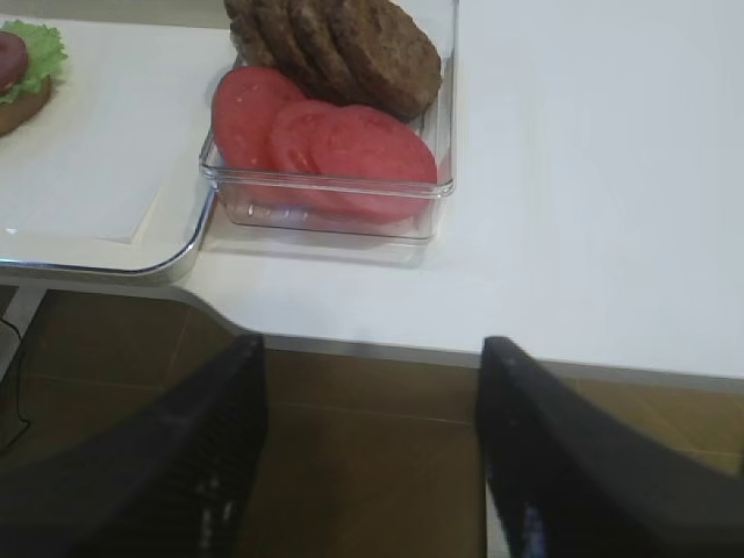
Operator check: the patty at (388, 52) left or right of TCP?
Answer: Right.
How far to the side of the end effector does the hamburger at (31, 49) lie? I need it in cm.
Answer: 22.9 cm left.
Along the approach axis only, how far from the fingertips to the patty at (388, 52)? I need it in cm.
Answer: ~28.4 cm.
How far is the hamburger at (31, 49) from where the picture was taken? I need it in cm.
Answer: ~38.4 cm.
Looking through the wrist camera, do I go up or down to face the patty at (388, 52) head-on?
Answer: Up.
